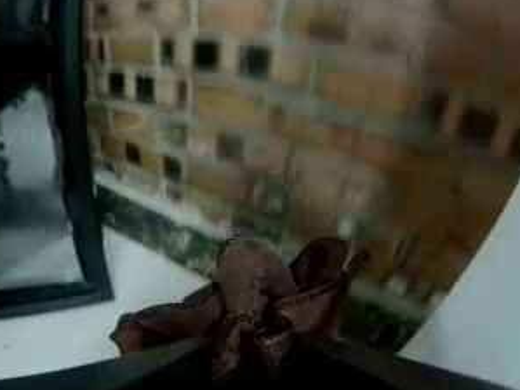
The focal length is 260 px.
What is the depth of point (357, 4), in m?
0.231
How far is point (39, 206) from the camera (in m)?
0.288
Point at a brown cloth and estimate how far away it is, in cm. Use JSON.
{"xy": [260, 300], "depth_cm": 9.8}
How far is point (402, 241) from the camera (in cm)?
31.8
